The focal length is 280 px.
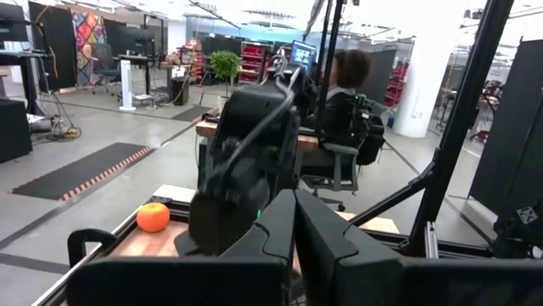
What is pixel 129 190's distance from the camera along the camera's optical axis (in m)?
2.480

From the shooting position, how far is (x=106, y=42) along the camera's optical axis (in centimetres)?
517.4

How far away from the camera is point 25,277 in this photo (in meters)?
1.504

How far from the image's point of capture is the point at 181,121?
4.733 m

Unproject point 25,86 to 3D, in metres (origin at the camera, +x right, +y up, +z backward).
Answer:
(-3.195, 0.887, -3.500)

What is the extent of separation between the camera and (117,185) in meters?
2.554

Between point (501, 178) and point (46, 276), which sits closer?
point (46, 276)

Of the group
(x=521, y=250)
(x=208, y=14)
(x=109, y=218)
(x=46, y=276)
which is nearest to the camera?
(x=521, y=250)

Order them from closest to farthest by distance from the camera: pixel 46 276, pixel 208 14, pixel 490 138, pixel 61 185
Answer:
1. pixel 46 276
2. pixel 61 185
3. pixel 490 138
4. pixel 208 14

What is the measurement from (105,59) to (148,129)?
214.4cm

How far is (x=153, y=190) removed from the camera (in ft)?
8.294

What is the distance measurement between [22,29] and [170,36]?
2.361 meters

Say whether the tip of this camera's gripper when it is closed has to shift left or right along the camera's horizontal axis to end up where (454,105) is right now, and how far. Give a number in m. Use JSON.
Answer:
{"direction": "right", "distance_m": 0.383}

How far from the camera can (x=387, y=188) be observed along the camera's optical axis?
3.136m

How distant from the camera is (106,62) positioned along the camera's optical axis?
17.069 ft

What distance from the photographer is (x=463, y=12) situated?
431.5 cm

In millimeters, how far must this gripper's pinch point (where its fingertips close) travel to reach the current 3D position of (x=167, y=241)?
640

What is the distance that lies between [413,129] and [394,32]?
1723 mm

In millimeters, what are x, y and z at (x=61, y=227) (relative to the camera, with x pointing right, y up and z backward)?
(-1496, -509, -1921)

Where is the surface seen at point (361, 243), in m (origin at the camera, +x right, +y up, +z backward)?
(0.021, -0.020, -0.063)

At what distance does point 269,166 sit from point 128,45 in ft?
19.689

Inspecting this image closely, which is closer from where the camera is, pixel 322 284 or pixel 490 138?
pixel 322 284

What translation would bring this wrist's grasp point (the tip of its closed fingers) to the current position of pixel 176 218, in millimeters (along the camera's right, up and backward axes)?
(-274, -153, -635)

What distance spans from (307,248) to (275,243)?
0.89 inches

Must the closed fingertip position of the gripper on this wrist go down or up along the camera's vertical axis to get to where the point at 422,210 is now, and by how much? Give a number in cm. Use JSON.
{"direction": "down", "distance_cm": 11.7}

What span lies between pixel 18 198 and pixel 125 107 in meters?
3.248

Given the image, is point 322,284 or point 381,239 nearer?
point 322,284
